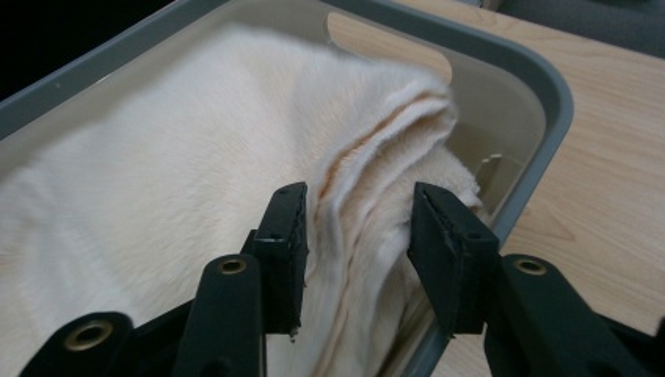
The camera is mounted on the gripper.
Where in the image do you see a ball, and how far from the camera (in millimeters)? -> not in frame
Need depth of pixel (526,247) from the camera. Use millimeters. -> 186
